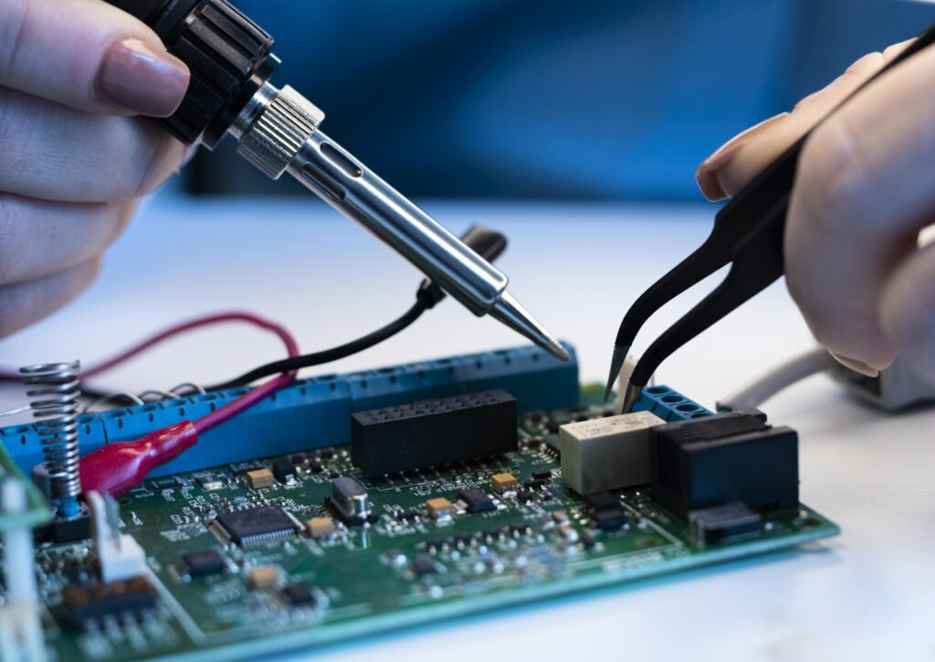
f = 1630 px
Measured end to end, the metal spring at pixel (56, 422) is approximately 2.2 cm.
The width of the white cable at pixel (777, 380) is 0.5 cm.
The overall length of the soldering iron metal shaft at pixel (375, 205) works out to 7.1 cm.
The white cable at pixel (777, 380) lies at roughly 31.9 cm from the camera.
